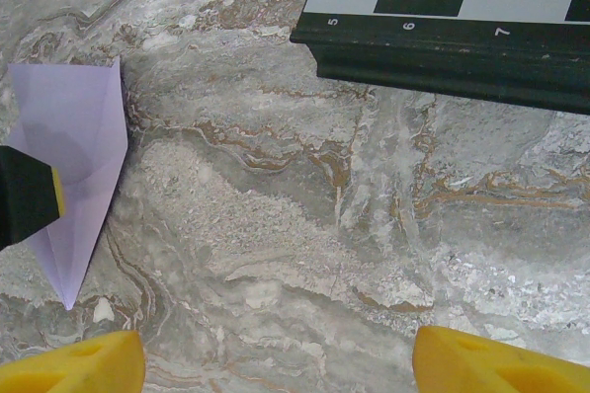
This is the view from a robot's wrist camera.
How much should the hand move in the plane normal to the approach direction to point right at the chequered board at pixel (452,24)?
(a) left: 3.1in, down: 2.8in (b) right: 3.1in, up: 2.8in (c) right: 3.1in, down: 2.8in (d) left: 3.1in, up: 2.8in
(b)
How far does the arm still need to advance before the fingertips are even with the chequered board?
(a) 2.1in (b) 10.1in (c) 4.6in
(c)
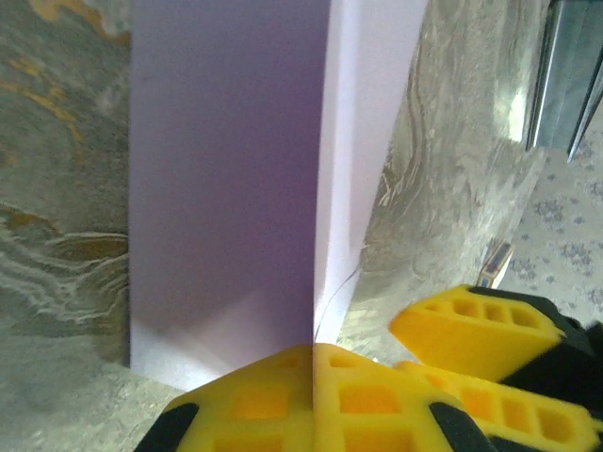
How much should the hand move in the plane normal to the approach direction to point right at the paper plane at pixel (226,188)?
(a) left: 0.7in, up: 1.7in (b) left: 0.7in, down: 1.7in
(a)
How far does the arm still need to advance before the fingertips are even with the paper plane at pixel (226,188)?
0.3in
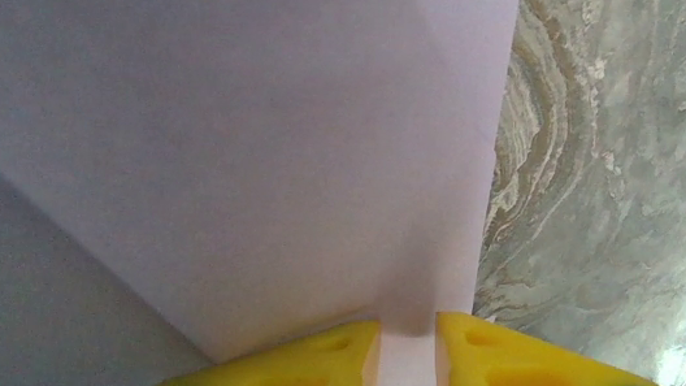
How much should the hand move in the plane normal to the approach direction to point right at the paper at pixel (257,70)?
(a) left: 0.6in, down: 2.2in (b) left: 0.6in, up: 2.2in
(b)
